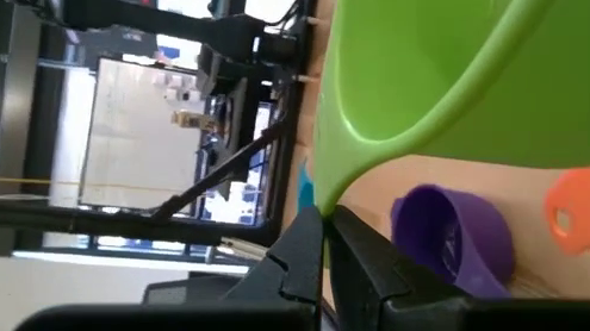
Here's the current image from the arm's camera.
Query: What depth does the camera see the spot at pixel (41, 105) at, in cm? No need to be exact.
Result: 316 centimetres
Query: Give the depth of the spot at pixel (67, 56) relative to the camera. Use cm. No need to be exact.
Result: 322 centimetres
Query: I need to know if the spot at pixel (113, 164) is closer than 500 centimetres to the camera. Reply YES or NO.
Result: YES
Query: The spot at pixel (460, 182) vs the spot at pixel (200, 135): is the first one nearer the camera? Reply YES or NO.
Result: YES
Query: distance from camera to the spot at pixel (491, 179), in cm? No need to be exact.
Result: 27 centimetres
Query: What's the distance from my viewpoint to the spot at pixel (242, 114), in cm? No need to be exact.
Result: 109 centimetres
